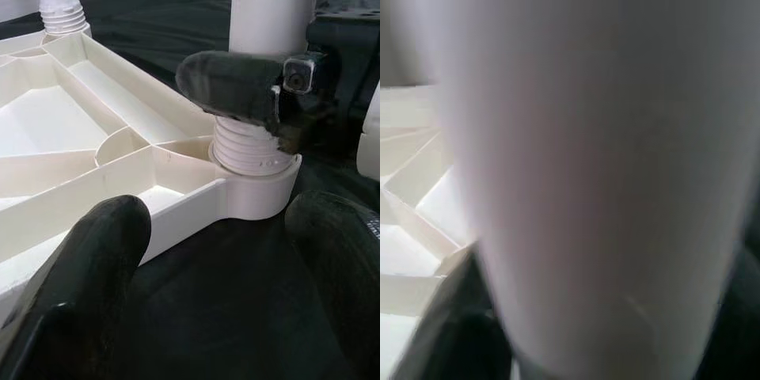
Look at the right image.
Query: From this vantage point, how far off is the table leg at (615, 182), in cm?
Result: It's roughly 5.2 cm from the lens.
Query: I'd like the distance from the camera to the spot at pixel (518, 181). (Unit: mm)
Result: 56 mm or so.
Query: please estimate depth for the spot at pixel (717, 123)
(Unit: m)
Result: Around 0.062 m.
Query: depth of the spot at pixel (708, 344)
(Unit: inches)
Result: It's roughly 2.5 in from the lens.
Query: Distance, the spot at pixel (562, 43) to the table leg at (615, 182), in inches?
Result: Straight line: 0.9 in.
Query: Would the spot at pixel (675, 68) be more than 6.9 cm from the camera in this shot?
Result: nope
